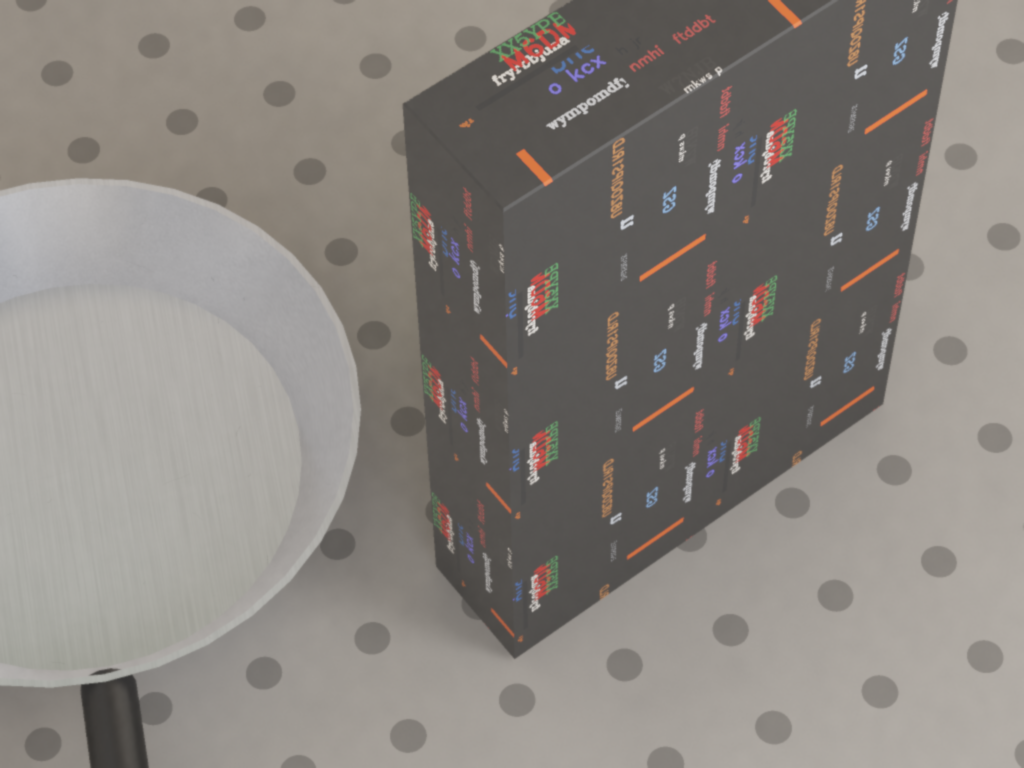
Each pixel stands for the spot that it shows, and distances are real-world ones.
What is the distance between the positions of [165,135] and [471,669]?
301 millimetres

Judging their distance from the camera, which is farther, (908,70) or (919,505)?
(919,505)

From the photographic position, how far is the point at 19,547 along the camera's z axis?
1.221 m

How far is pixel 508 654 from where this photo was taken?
3.929 ft

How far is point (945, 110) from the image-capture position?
133.6cm

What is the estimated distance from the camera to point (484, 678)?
46.94 inches

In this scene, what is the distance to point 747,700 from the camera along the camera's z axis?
1.186 m

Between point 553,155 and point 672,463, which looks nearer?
point 553,155

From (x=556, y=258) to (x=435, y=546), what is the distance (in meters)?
0.259

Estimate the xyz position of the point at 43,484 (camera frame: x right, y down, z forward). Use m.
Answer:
(-0.195, 0.042, 1.237)

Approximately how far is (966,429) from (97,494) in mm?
365

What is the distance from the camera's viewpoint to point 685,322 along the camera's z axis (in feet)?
3.510

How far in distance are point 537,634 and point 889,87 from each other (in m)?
0.283

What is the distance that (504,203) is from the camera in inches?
36.45

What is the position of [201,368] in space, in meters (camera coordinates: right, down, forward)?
(-0.132, -0.007, 1.265)

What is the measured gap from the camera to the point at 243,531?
1224 mm

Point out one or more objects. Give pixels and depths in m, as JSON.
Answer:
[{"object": "box", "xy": [655, 274], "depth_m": 1.026}]
